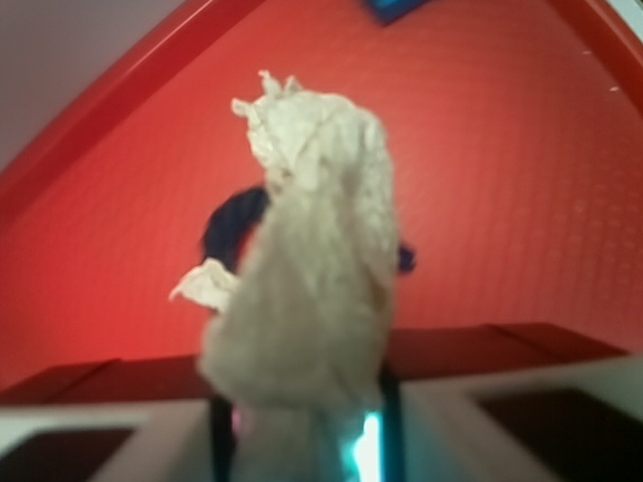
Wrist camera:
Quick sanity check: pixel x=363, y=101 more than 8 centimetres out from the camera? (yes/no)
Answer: yes
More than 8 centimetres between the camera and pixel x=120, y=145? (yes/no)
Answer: yes
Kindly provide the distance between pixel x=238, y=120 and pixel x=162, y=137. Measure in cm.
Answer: 4.4 centimetres or so.
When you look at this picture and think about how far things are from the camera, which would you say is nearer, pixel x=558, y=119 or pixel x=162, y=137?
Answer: It looks like pixel x=558, y=119 is nearer.
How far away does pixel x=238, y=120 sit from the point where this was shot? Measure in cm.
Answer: 18.7 centimetres or so.
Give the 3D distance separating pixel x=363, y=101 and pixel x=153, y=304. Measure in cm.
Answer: Straight line: 15.0 centimetres.
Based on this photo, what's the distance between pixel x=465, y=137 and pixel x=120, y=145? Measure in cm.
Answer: Roughly 18.0 centimetres.
